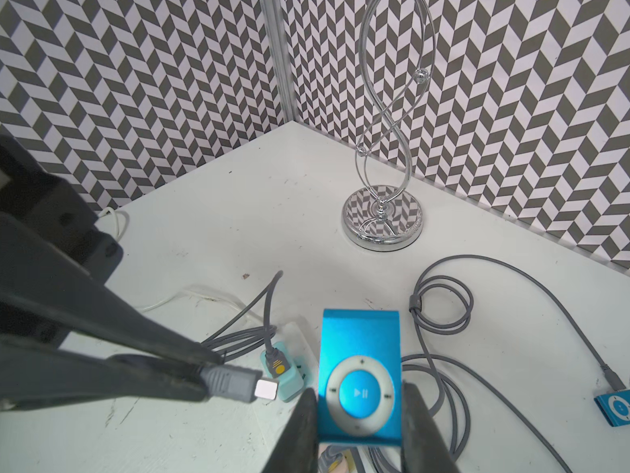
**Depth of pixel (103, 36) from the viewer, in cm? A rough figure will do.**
49

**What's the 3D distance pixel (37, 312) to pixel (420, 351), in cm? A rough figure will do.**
35

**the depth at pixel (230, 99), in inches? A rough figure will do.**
27

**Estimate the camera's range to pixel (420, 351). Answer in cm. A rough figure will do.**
33

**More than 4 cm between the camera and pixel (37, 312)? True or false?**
True

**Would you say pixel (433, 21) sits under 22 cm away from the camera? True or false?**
False

